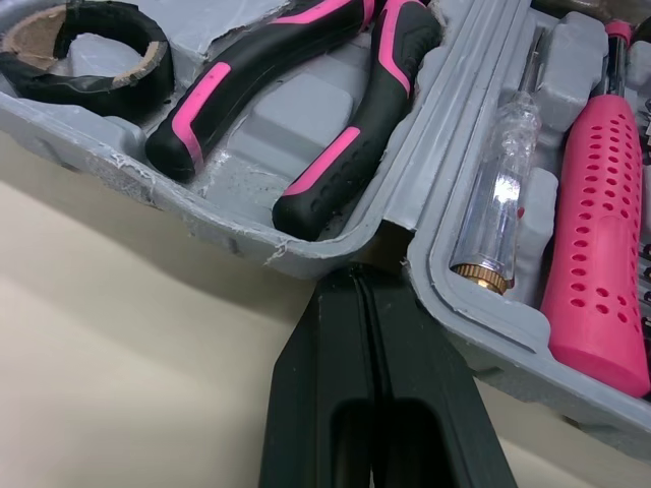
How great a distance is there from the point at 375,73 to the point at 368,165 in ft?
0.11

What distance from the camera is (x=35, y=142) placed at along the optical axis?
0.09 metres

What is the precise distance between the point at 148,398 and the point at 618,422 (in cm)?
9.0

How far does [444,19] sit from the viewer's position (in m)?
0.14

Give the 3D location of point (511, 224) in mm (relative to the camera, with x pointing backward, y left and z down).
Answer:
(-93, -44, -5)

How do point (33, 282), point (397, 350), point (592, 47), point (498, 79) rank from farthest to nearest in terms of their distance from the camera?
1. point (592, 47)
2. point (498, 79)
3. point (33, 282)
4. point (397, 350)

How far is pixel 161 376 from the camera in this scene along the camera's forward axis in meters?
0.08

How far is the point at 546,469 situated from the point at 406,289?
0.05 meters

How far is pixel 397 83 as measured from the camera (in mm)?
111

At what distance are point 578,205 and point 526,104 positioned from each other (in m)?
0.04

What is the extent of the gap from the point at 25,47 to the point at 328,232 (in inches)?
3.57

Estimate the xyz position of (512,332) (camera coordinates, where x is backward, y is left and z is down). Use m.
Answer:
(-0.075, -0.035, 0.017)

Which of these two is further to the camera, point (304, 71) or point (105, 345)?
point (304, 71)

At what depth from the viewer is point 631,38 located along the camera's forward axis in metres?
0.16

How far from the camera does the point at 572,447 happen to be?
0.288 ft

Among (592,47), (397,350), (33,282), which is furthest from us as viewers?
(592,47)

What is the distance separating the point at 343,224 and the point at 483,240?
3.2 centimetres

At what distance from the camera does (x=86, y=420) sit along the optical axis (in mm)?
75

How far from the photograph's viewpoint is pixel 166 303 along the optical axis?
89mm

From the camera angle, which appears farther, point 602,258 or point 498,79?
point 498,79

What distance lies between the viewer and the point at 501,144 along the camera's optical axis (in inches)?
4.22

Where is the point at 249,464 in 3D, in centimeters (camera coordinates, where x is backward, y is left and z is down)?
(-7.6, 1.5, 4.3)

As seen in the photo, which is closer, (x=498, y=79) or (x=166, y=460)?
(x=166, y=460)
